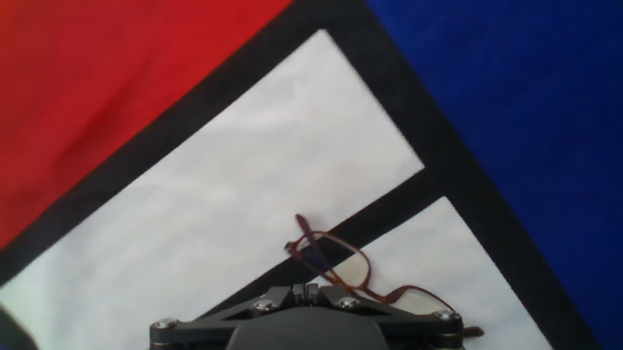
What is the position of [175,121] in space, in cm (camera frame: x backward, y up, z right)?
(-26.0, 2.9, -8.2)

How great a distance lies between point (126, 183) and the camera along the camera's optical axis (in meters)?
0.274

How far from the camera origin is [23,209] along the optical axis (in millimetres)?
284

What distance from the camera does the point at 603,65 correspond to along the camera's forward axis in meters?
0.234

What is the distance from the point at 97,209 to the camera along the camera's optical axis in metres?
0.280

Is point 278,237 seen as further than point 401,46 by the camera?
Yes

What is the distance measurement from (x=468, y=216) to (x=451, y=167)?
0.106 feet

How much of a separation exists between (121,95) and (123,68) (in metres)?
0.016

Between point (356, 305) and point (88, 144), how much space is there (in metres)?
0.209

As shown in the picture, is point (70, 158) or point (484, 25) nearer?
point (484, 25)

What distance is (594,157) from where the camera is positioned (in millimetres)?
247

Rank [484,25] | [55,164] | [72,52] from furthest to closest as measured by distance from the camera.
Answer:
[55,164]
[72,52]
[484,25]

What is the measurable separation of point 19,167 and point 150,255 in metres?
0.097

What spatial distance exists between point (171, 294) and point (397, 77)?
201 millimetres

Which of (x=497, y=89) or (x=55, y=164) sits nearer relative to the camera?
(x=497, y=89)

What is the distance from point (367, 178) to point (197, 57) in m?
0.120

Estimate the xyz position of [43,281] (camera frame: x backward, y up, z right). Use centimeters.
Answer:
(-29.9, -7.5, -18.3)

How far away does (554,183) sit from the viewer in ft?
0.830

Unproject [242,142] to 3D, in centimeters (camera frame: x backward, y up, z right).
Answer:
(-26.1, 1.7, -4.2)

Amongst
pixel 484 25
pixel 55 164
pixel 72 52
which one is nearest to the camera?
pixel 484 25

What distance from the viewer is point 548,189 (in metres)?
0.254

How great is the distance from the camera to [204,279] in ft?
0.948

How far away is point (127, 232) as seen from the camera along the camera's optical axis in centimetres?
28.4
